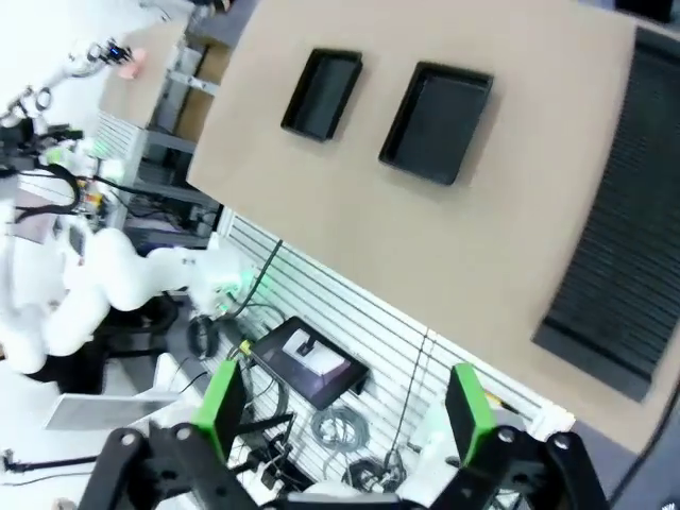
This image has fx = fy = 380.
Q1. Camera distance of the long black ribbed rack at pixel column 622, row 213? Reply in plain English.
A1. 38.5 centimetres or so.

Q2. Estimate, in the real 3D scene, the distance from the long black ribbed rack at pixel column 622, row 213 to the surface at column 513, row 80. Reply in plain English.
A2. ~25.9 centimetres

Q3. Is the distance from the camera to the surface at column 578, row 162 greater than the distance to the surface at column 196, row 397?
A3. no

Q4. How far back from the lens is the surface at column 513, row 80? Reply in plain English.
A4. The camera is 49.2 centimetres from the surface at column 513, row 80.

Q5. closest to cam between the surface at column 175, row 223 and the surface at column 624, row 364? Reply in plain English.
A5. The surface at column 624, row 364 sits closer.

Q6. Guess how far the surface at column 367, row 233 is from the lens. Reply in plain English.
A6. It's roughly 64.5 centimetres from the lens.

